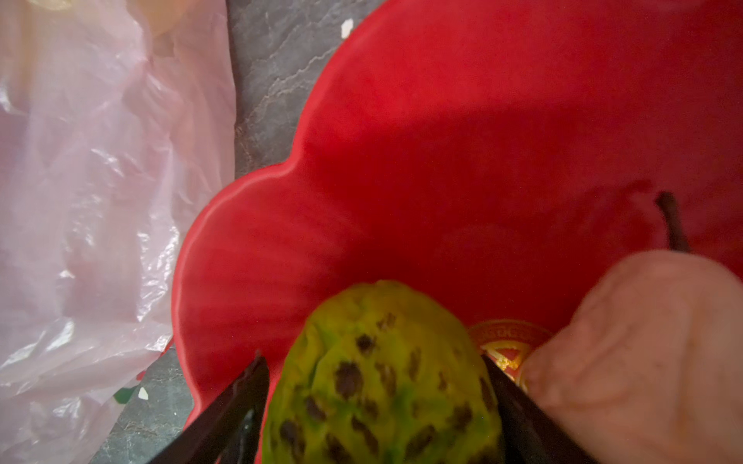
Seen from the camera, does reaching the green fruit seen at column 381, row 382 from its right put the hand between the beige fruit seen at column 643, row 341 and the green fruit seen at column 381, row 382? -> yes
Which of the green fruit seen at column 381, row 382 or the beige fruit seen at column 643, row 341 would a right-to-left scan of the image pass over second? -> the green fruit
